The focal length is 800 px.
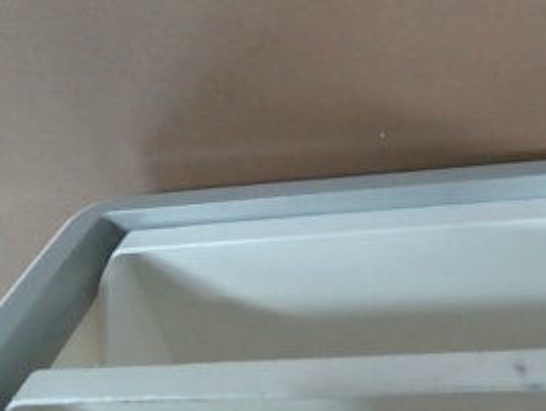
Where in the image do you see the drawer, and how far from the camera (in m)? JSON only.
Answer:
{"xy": [542, 403], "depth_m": 0.169}

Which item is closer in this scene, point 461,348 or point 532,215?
point 532,215

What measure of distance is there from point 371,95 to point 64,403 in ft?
0.408

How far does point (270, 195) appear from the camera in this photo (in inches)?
10.28

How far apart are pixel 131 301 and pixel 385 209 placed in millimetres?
88

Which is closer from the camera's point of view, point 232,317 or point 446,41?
point 446,41

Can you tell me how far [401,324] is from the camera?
25.5cm

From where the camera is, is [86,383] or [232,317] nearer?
[86,383]

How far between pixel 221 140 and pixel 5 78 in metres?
0.076

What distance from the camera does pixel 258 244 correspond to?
25.5cm

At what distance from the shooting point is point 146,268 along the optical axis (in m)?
0.268

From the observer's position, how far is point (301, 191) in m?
0.258

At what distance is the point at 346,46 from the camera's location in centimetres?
24.0

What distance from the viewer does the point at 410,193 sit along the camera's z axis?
0.798 ft

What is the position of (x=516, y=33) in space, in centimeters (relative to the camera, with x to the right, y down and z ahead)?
(7.1, -5.0, 22.3)

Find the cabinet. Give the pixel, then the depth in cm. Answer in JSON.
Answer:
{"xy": [542, 317], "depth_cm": 24.1}

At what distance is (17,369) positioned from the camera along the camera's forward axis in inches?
8.77

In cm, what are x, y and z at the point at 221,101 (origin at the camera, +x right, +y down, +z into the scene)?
(-1.6, -3.4, 26.3)

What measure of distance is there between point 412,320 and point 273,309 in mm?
46
